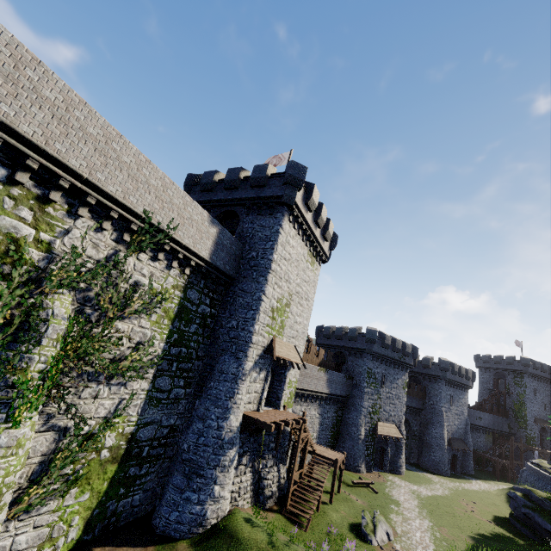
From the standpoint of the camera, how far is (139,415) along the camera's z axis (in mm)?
13812

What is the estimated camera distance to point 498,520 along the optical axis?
28.9 metres

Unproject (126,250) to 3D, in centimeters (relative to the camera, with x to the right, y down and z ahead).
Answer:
(-679, -115, 1252)

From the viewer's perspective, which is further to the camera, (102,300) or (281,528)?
(281,528)

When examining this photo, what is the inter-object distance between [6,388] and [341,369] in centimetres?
3906

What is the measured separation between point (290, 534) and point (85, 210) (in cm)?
2059

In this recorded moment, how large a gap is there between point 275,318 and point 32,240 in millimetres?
13723

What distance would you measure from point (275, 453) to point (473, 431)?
2066 inches

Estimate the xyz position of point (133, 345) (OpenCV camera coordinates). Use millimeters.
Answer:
(-6799, 3369, 13227)

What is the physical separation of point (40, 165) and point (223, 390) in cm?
1329

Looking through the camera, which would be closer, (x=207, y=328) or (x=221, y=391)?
(x=221, y=391)

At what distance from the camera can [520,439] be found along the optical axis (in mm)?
53000

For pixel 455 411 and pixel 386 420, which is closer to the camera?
pixel 386 420

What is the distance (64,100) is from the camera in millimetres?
9578

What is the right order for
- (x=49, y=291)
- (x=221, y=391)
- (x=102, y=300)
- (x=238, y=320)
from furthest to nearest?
(x=238, y=320)
(x=221, y=391)
(x=102, y=300)
(x=49, y=291)

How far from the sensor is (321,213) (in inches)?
926

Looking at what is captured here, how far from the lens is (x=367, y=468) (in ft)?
112

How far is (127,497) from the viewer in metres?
13.6

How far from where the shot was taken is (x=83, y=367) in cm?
1129

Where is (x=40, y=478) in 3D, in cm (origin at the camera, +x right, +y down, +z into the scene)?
(-853, 734, 998)

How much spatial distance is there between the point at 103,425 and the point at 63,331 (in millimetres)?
4784

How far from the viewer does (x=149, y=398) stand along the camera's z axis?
14.2 m

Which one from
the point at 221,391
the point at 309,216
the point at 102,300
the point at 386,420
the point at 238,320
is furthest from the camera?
the point at 386,420
